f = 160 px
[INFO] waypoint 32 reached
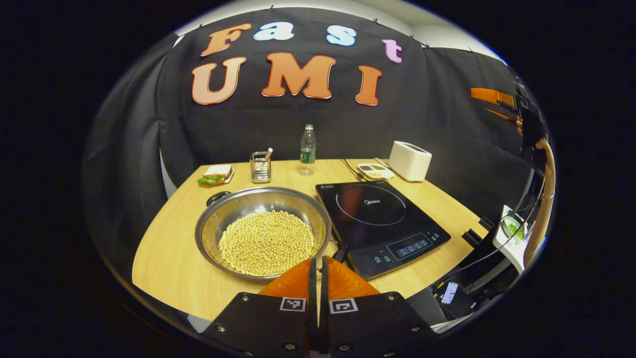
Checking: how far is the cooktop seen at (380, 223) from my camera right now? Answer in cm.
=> ~33cm.
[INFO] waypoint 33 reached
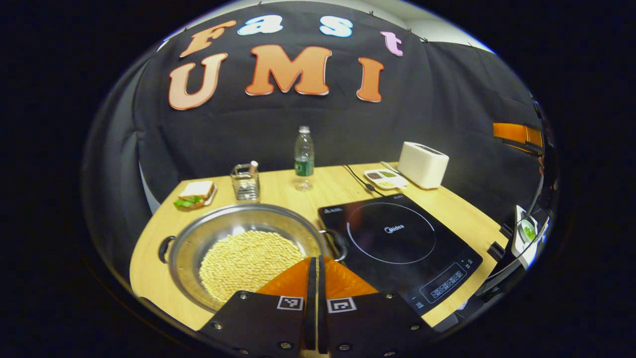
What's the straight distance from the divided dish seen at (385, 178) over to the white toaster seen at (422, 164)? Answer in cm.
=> ~16cm.
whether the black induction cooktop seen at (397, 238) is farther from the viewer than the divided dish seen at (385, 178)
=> No.
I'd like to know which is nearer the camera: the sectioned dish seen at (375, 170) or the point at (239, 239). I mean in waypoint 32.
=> The point at (239, 239).
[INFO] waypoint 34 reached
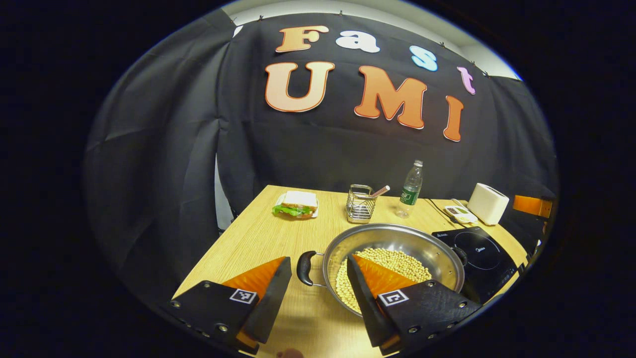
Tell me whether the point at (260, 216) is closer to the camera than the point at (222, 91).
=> Yes.
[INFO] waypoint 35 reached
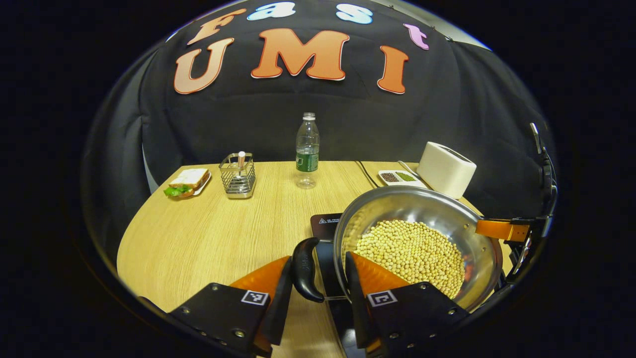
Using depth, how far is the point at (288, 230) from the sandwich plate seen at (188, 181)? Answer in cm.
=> ~34cm.
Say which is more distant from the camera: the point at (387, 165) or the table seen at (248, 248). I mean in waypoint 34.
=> The point at (387, 165).
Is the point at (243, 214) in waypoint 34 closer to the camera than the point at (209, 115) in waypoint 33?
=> Yes.
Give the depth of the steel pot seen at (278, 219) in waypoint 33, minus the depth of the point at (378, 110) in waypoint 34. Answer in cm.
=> -31cm.
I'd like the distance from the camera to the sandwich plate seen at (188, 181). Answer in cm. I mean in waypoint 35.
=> ~35cm.
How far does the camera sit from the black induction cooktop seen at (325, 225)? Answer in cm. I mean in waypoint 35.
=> ~26cm.
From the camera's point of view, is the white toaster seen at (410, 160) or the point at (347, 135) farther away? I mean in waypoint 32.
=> The point at (347, 135).
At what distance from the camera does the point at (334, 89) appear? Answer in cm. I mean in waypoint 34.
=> ~58cm.
